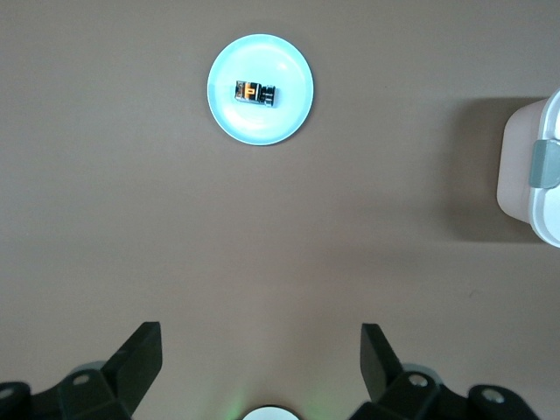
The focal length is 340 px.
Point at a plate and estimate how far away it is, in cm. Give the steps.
Pixel: (261, 59)
Endpoints: (260, 34), (260, 144)
Apparent size = 144 − 34 = 110 px
Physical size ≈ 18.6 cm
Distance = focal length × physical size ÷ apparent size = 340 × 18.6 ÷ 110 = 57.5 cm
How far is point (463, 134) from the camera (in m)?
0.60
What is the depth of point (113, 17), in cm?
59.5
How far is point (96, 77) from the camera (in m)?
0.61
